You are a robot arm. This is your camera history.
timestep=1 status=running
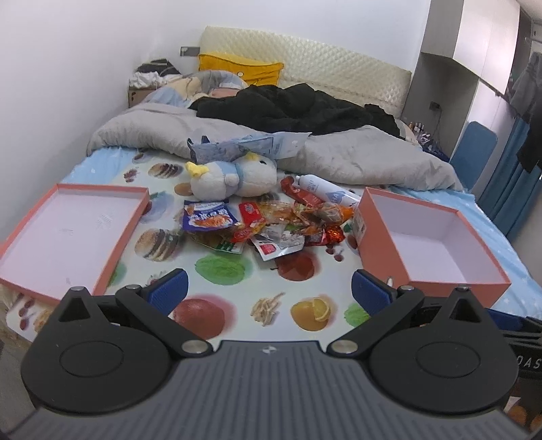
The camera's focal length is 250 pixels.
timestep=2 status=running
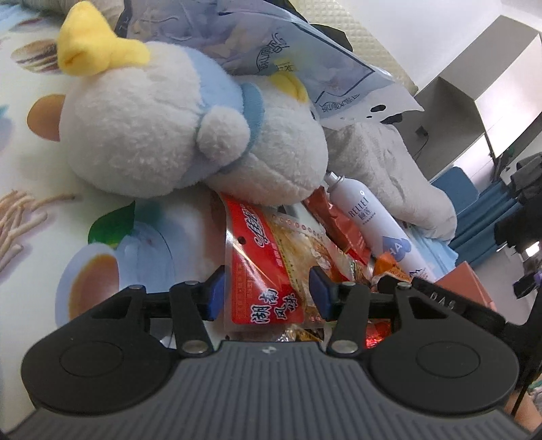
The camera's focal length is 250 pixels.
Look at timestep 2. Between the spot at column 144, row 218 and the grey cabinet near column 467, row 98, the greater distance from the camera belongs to the grey cabinet near column 467, row 98.
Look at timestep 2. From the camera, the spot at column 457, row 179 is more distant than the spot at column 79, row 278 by 1468 millimeters.
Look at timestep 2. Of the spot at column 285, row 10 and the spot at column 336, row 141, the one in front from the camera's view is the spot at column 285, row 10.
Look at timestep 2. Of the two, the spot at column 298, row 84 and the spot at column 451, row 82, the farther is the spot at column 451, row 82.
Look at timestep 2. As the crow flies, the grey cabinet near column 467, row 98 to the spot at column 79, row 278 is 2148 millimeters.
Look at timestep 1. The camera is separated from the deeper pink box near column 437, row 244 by 654 millimeters.
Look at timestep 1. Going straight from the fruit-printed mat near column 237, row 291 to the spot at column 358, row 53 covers 2128 millimeters.
